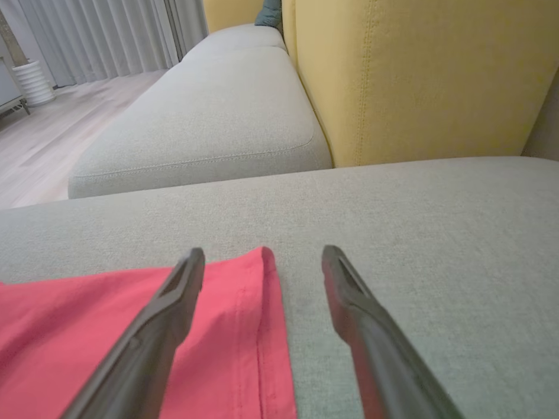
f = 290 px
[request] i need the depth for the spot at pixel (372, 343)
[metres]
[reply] About 0.069 metres.
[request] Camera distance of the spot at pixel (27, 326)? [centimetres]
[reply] About 19.7 centimetres.
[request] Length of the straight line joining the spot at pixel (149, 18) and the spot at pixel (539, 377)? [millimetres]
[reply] About 3994 millimetres.
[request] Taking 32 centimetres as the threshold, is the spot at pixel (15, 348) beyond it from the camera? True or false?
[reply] False.
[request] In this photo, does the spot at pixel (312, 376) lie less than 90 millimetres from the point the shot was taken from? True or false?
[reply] False.
